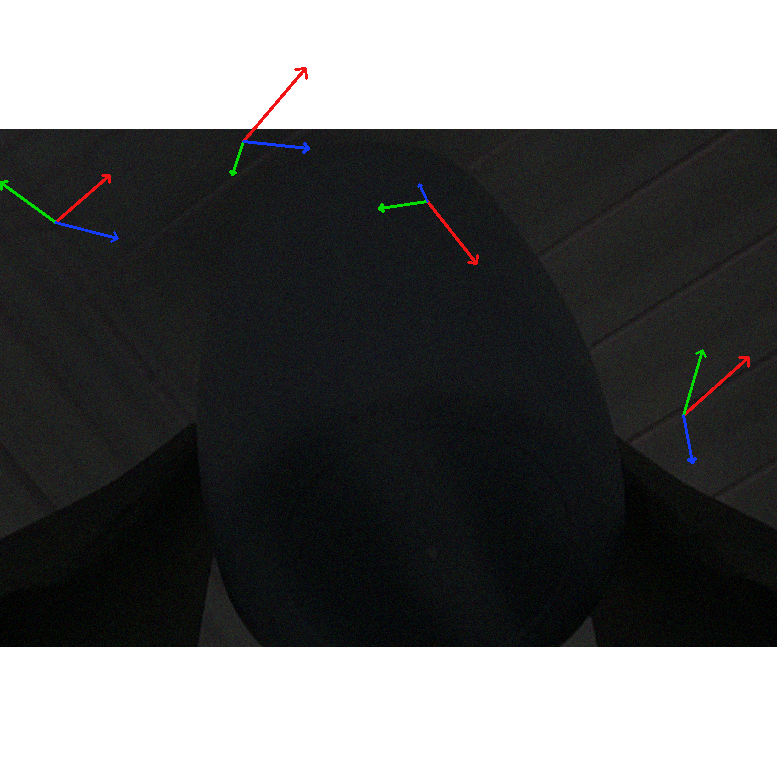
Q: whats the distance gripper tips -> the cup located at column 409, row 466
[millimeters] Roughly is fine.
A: 54
